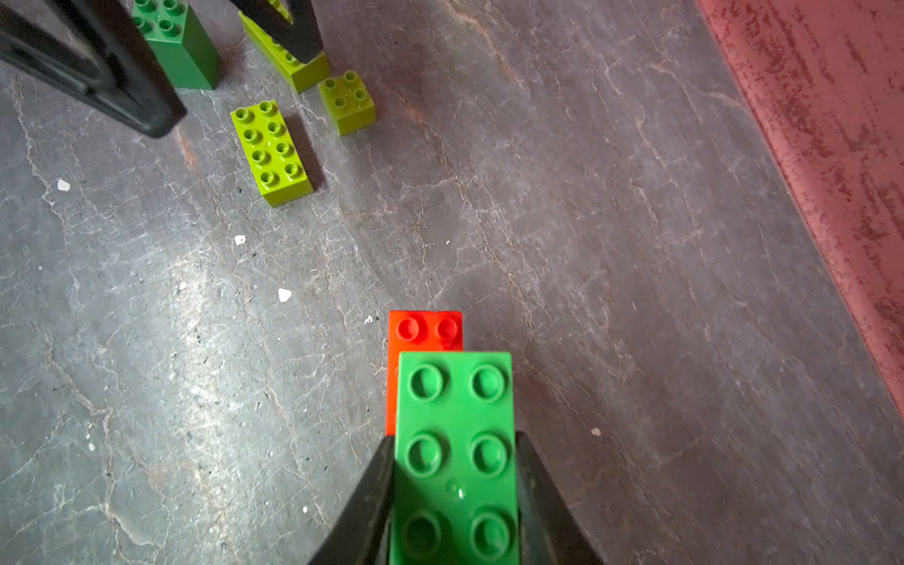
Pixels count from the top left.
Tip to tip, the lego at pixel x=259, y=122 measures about 6.7 centimeters.
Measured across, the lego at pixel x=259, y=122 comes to 3.0 centimeters.
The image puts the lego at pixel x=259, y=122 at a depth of 22.3 centimeters.
